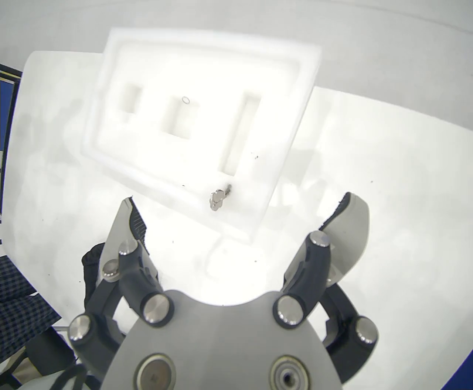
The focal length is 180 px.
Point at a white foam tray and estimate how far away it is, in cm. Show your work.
Position in the image: (191, 114)
Opposite edges: (171, 207), (218, 32)
Span in the image = sqrt((218 - 171)^2 + (207 - 32)^2) = 181 px
True span ≈ 24.6 cm
Distance from the camera = focal length * true span / span in the image = 180 * 24.6 / 181 = 24.5 cm
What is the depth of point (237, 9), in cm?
84.4
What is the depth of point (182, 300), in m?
0.06
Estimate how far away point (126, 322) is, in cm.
32.2
